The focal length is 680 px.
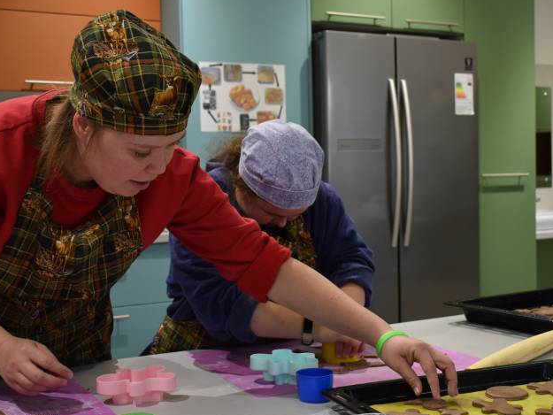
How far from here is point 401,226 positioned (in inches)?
138

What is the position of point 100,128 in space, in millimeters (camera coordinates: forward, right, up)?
(1083, -281, 126)

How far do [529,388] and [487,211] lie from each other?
2.92 m

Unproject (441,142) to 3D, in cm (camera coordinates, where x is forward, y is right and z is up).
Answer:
(363, 87, 34)

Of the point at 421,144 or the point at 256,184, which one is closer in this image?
the point at 256,184

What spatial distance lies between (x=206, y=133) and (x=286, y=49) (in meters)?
0.60

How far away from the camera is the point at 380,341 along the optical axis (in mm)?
1264

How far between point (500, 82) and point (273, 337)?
2982mm

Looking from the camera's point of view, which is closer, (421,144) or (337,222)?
(337,222)

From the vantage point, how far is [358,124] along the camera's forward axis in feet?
11.1

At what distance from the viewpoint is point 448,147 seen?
144 inches

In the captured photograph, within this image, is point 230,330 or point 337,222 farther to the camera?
point 337,222

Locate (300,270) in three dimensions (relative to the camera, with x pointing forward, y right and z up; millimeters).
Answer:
(1368, 48, -126)

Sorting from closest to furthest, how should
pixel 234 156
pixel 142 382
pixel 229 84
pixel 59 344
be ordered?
pixel 142 382
pixel 59 344
pixel 234 156
pixel 229 84

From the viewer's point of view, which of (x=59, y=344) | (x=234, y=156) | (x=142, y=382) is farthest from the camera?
(x=234, y=156)

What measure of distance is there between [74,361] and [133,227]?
0.35 metres

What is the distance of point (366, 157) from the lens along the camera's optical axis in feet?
11.2

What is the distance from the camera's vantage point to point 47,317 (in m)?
1.30

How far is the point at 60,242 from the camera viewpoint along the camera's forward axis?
119 cm

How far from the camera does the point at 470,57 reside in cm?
373

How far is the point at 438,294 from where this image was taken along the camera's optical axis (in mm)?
3669

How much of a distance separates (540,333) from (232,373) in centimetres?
76

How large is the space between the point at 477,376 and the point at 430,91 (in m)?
2.58
